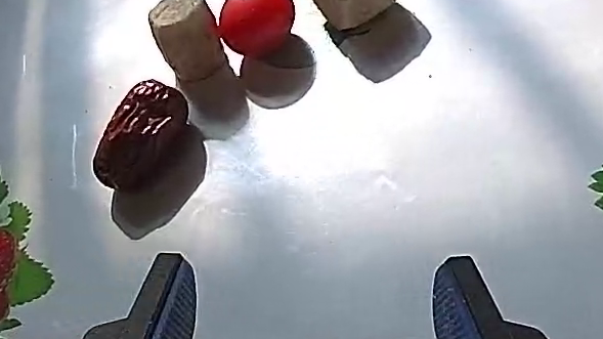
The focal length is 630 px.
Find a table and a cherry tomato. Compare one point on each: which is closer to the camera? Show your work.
Table: at (525, 117), depth ~ 20.4 cm
Cherry tomato: at (256, 16), depth ~ 24.6 cm
Compare the depths: 20.4 < 24.6
Answer: table
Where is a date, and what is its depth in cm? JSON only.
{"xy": [141, 134], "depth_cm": 22.1}
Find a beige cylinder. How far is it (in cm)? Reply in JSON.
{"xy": [189, 37], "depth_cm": 24.6}
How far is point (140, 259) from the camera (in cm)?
20.8
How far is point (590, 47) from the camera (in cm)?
21.6
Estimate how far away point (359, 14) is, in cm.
24.7
